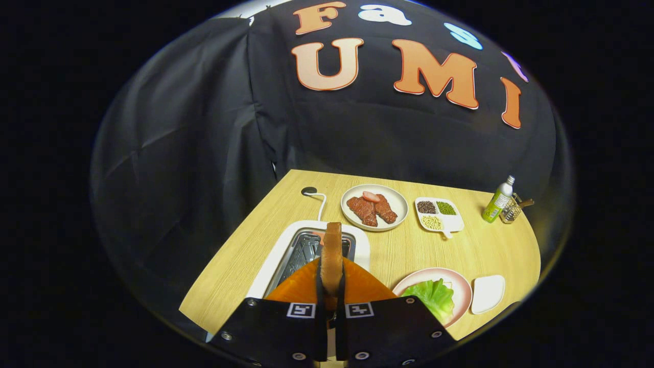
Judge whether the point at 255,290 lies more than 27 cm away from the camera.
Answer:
no
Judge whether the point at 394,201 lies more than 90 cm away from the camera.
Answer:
no
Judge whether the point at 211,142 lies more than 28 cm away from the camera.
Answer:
yes
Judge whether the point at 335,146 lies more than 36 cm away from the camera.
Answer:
yes
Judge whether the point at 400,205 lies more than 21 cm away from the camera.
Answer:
yes
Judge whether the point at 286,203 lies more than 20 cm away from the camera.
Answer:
yes
